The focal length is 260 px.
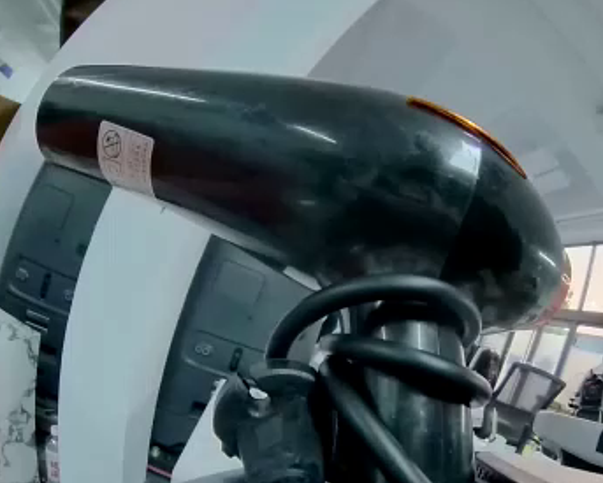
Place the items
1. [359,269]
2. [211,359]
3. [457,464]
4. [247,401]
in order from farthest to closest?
1. [211,359]
2. [359,269]
3. [247,401]
4. [457,464]

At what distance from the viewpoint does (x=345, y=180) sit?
92 mm

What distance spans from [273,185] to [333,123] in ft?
0.10

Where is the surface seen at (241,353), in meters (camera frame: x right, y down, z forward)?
(-0.229, 0.382, 0.920)

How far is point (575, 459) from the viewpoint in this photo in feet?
0.26

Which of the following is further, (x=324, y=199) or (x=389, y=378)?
(x=324, y=199)

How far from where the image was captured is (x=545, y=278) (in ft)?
0.25

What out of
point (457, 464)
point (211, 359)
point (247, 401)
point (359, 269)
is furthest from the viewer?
point (211, 359)

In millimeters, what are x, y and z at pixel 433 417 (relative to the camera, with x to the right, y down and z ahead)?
(35, 50, 57)

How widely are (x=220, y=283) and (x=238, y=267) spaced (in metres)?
0.08

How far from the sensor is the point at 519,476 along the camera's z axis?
0.117ft

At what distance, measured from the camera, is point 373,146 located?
0.09m

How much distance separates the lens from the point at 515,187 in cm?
7.8

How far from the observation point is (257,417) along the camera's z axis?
2.85 inches

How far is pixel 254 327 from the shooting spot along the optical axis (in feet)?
3.09

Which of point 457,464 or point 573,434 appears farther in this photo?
point 573,434

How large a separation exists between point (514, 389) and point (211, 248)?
1.90m

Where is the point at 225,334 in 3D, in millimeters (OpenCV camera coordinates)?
(-275, 308, 923)

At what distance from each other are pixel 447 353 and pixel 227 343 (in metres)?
0.96

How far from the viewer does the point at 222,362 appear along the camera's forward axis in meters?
0.91

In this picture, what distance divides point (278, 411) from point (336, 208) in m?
0.07

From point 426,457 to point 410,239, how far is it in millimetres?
71
